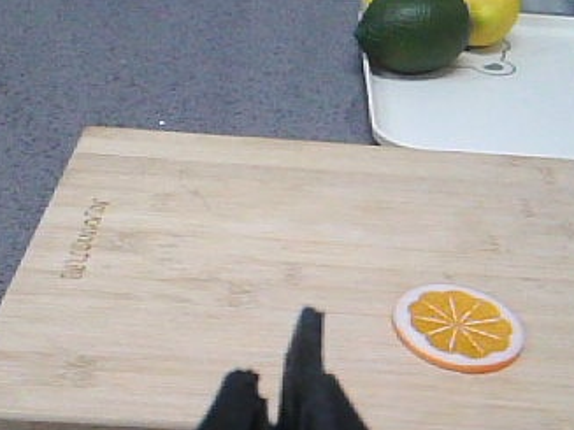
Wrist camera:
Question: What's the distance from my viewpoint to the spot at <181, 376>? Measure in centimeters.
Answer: 35.0 centimeters

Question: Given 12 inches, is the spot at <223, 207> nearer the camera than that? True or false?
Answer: false

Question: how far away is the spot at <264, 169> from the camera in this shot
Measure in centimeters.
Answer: 49.6 centimeters

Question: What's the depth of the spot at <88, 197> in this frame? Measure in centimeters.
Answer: 45.8 centimeters

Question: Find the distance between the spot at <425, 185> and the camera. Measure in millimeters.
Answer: 492 millimeters

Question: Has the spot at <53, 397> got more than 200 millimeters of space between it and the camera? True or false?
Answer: true

